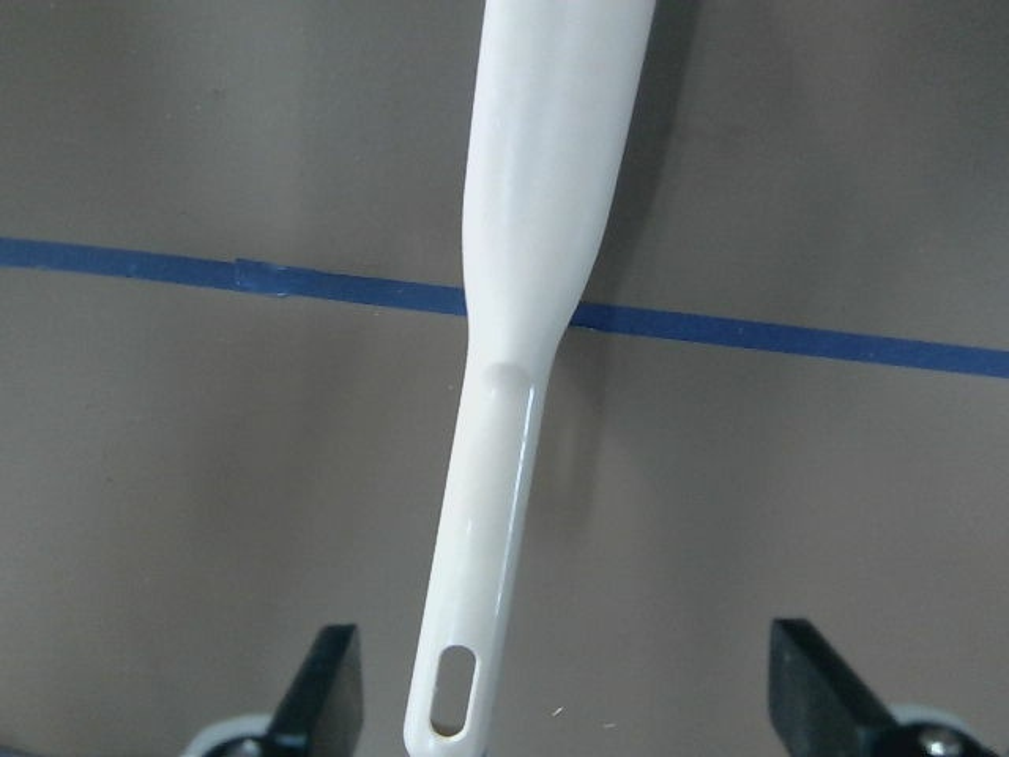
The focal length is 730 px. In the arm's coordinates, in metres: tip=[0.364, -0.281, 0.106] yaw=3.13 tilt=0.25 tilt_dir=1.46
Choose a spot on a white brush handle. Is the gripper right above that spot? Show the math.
White brush handle: pixel (558, 71)
Where the gripper would land: (548, 437)
Gap right in the image ≈ 0.001 m
Gap up in the image ≈ 0.120 m
Image right, in the arm's axes = (cos(yaw), sin(yaw)) = (cos(3.13), sin(3.13)) = (-1.000, 0.012)
Image up, in the arm's axes = (-sin(yaw), cos(yaw)) = (-0.012, -1.000)
Move = gap right * image right + gap up * image up = 0.001 * (-1.000, 0.012) + 0.120 * (-0.012, -1.000) = (-0.002, -0.120) m
New position = tip + move = (0.364, -0.281) + (-0.002, -0.120) = (0.362, -0.401) m
Length of the move = sqrt((-0.002)^2 + (-0.120)^2) = 0.120 m
Lined up (within 0.02 m)? 0.120 >= 0.02, so no
